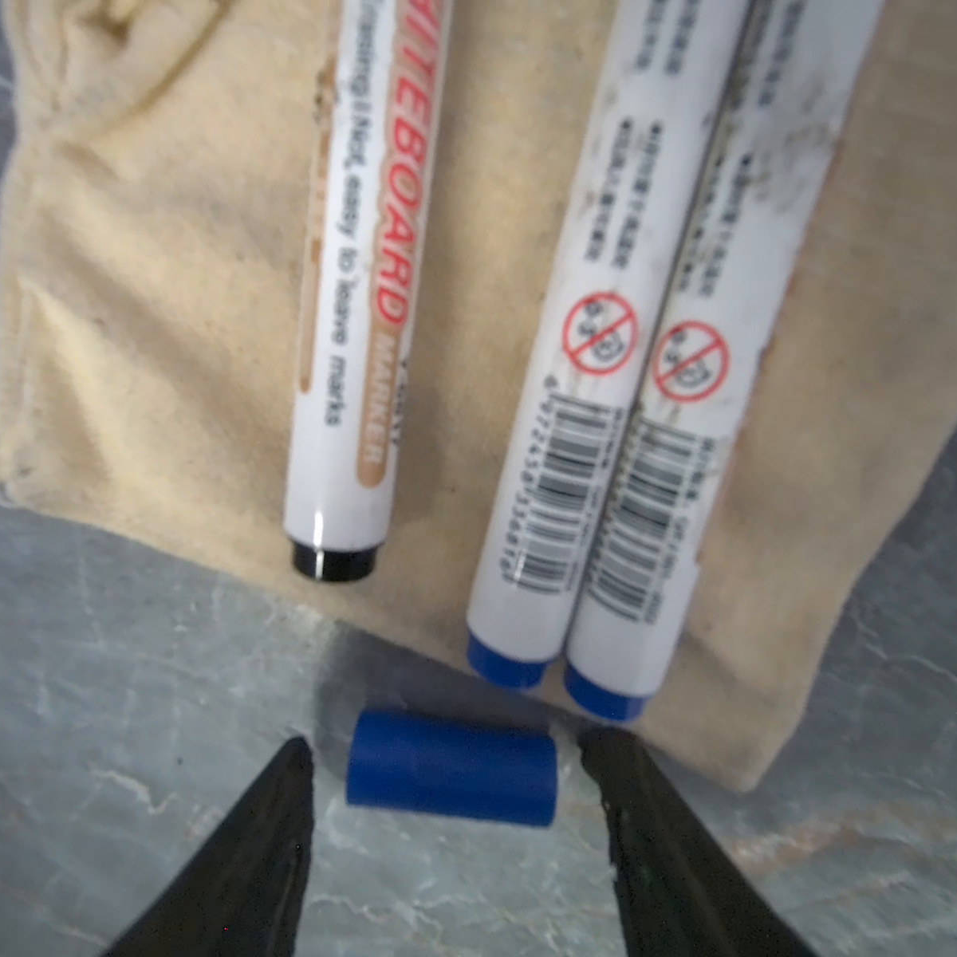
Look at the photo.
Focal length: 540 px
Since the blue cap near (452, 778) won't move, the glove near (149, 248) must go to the right in the image to meet it.
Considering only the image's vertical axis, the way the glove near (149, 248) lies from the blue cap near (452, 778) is up.
